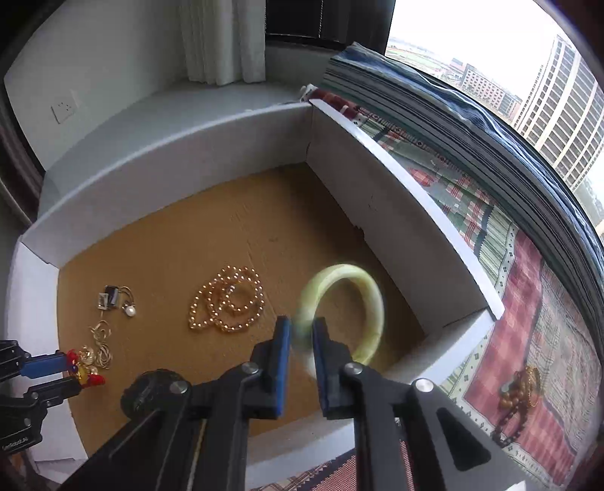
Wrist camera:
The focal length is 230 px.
Depth ordering question: the point at [270, 207] in front of the point at [366, 127] relative to the camera?
Answer: Yes.
Depth ordering question: the point at [344, 442] in front of the point at [417, 136] relative to the camera?
Answer: Yes.
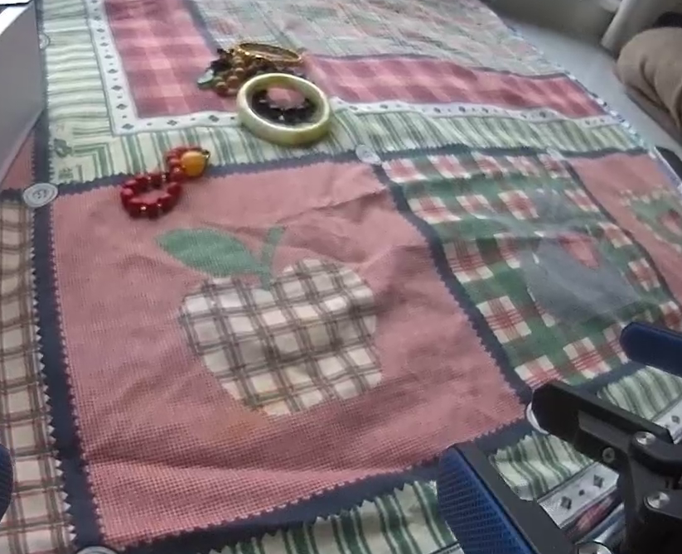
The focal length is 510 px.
Depth ordering question: the point at [379, 439] in front of the point at [403, 201] relative to the camera?
Answer: Yes.
Depth ordering question: the point at [537, 393] in front of the point at [439, 334] relative to the camera?
Answer: Yes.
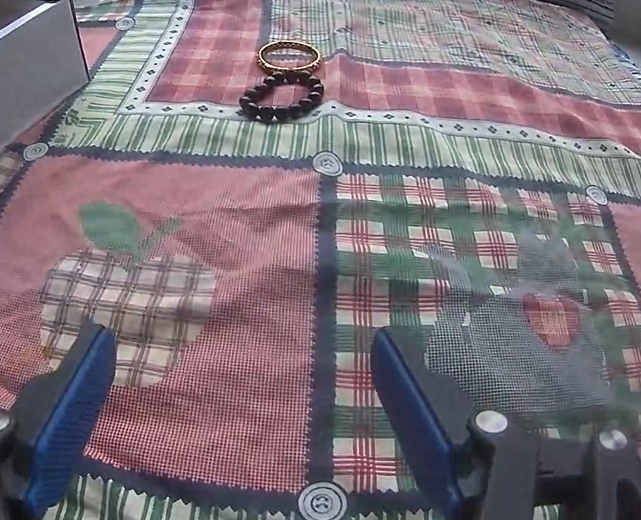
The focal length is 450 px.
Depth ordering question: the point at [427, 47] in front of the point at [414, 151] relative to the camera?
Answer: No.
Depth ordering question: the point at [208, 270] in front of the point at [101, 49] relative to the camera?
Answer: Yes.
